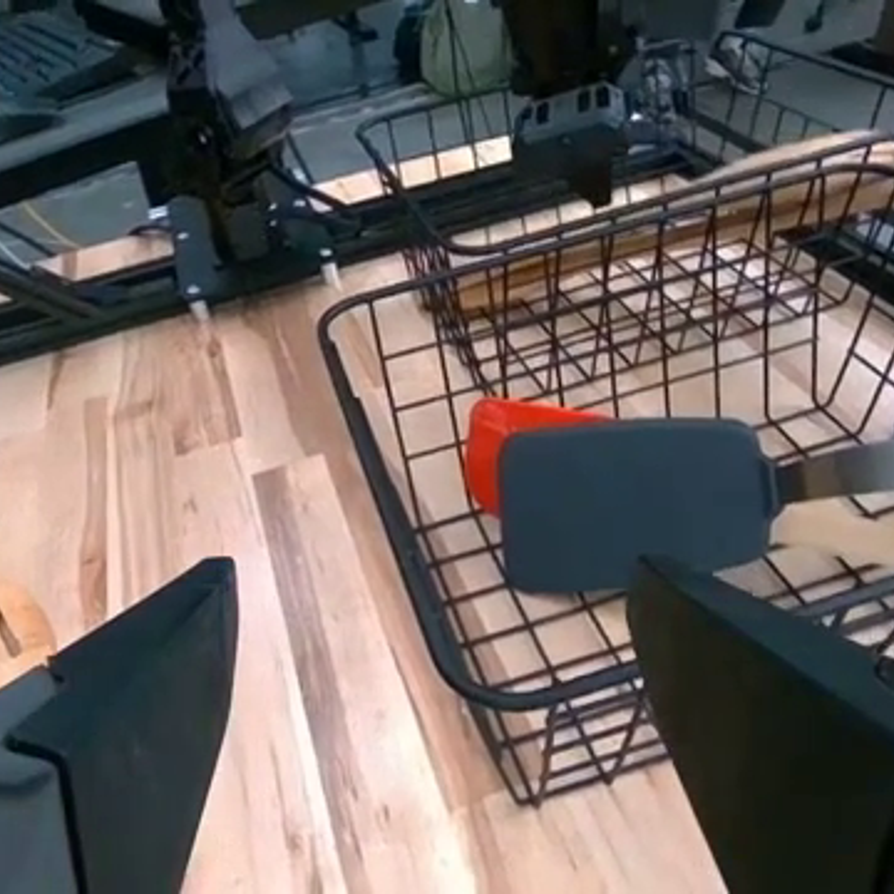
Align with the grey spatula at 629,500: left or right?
right

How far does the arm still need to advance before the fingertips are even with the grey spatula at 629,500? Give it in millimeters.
229

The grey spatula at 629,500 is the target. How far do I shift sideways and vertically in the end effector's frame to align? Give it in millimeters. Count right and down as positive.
(103, 92)

